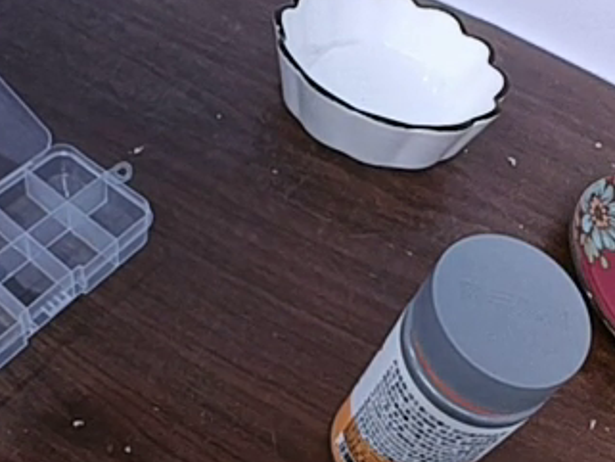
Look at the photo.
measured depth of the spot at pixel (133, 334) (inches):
10
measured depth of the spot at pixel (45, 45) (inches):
14
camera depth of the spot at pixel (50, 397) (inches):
9
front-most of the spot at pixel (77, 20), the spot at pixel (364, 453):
spot at pixel (364, 453)
